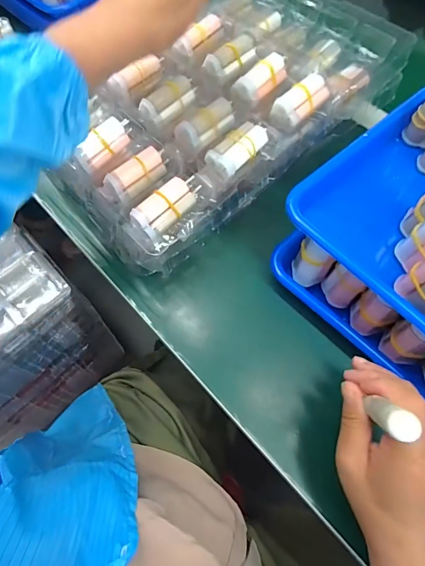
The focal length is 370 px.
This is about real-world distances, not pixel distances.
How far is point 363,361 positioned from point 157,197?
237mm

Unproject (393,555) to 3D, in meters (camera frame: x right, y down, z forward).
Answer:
(0.126, 0.193, 0.286)

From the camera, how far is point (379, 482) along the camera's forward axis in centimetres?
27.5

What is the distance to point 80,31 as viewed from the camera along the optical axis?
0.828 ft

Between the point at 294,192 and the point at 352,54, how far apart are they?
0.857 ft

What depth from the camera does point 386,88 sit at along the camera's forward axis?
1.504 feet

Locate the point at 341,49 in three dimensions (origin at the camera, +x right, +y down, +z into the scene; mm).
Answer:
(162, -302, 476)

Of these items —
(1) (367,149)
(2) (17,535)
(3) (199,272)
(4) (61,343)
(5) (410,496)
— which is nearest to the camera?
(2) (17,535)

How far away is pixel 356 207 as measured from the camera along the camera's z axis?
38.9 centimetres

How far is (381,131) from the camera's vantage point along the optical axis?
1.277ft

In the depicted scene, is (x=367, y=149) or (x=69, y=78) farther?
(x=367, y=149)

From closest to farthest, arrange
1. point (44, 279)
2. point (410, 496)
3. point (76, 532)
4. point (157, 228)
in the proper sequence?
point (76, 532)
point (410, 496)
point (157, 228)
point (44, 279)

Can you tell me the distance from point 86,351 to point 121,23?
0.771 metres

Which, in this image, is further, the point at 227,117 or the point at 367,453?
the point at 227,117

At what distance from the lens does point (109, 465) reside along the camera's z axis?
324 millimetres

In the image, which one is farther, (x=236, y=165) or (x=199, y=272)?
(x=199, y=272)

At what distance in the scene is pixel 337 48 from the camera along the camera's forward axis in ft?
1.545

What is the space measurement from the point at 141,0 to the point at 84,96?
82mm

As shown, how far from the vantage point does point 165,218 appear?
1.108 feet

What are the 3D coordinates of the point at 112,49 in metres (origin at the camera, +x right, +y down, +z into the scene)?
(-0.080, -0.183, 0.270)

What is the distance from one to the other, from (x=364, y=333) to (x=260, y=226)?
0.170 meters

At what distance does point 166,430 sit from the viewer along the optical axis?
50.6 cm

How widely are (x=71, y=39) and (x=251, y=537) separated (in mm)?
569
